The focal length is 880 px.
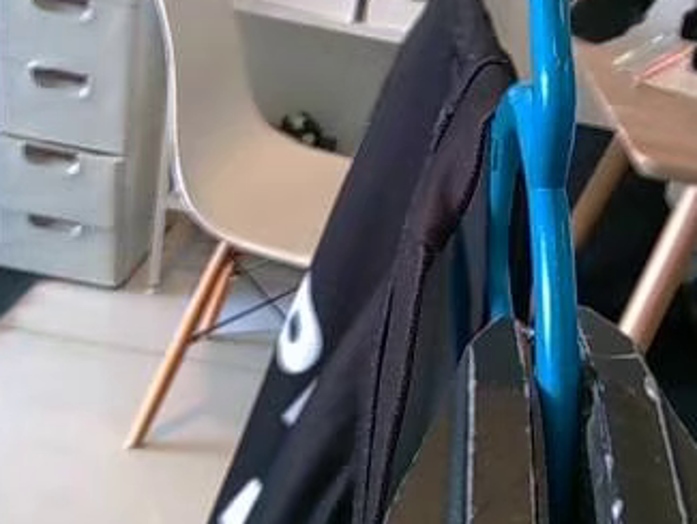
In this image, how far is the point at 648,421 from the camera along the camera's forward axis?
0.250 ft

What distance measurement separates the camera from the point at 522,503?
0.070 metres

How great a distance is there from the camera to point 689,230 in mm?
921

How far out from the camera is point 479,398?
0.079m

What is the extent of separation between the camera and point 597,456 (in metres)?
0.075

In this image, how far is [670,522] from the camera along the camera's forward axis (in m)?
0.068

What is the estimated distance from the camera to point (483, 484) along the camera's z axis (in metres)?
0.072

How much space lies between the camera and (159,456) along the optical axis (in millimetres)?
1260
